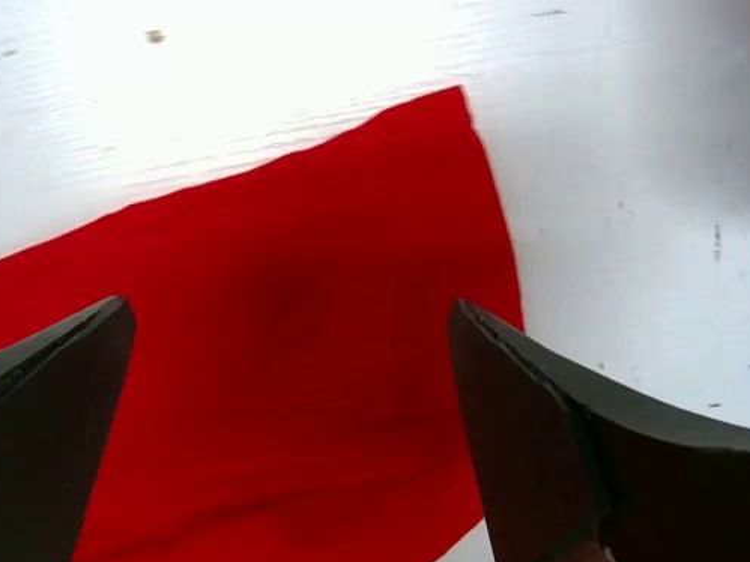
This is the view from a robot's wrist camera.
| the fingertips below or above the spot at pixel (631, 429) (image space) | above |
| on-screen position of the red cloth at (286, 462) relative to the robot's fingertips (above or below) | below |
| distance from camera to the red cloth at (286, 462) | 25 centimeters |
